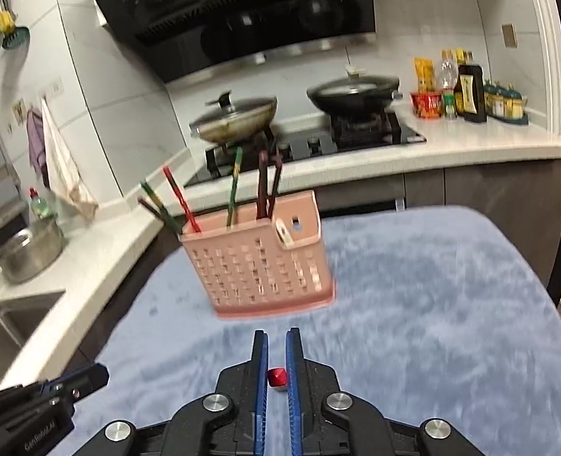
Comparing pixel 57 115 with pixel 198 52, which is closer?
pixel 57 115

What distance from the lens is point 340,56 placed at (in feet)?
3.821

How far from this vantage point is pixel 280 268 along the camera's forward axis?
1.352 feet

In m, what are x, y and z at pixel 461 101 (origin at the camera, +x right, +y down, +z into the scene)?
(0.677, -0.497, 0.992)

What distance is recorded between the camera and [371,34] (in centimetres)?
104.2

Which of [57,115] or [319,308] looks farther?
[57,115]

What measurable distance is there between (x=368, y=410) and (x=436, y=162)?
2.707ft

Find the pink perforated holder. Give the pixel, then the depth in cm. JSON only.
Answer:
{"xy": [261, 272], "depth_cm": 41.7}

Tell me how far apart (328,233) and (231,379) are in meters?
0.535

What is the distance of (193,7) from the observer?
2.781 feet

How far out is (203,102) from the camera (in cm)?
131.0

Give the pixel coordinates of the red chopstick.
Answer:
(276, 377)

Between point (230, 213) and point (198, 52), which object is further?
point (198, 52)

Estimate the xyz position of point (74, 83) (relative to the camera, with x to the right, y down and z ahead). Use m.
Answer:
(-0.604, -0.451, 0.730)

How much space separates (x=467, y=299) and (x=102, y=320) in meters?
0.650

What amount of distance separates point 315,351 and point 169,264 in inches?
17.13

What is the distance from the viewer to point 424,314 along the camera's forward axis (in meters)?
0.357

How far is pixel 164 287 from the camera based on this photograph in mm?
589

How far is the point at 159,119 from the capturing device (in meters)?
1.203
